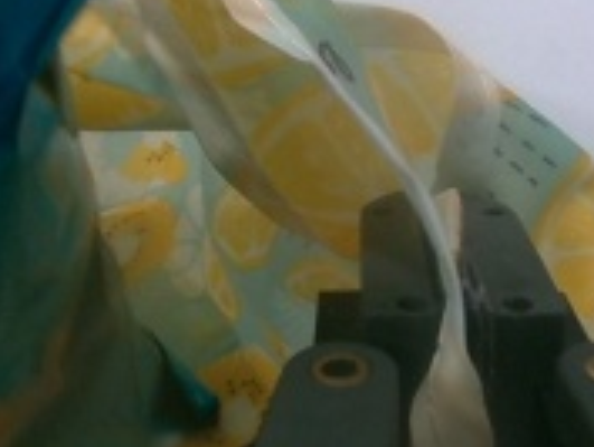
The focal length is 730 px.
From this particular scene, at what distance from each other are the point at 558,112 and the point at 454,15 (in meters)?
0.084

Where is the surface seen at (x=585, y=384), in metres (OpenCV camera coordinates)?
(0.027, 0.015, 0.067)

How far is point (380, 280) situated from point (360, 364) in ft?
0.056

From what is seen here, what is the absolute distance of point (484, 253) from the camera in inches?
3.56

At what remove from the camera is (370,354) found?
2.84 inches

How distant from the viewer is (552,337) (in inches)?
3.07

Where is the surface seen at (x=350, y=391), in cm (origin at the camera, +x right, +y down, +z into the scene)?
(0.5, 1.5, 6.8)

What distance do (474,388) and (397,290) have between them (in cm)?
1.4

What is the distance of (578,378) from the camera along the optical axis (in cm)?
6.8

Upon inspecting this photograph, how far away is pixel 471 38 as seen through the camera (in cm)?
31.5

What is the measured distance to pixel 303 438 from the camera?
0.203 ft

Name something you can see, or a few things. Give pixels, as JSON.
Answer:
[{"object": "yellow lemon-print tote bag", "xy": [330, 142]}]

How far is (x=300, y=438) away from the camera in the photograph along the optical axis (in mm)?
62

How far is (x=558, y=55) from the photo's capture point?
0.960ft
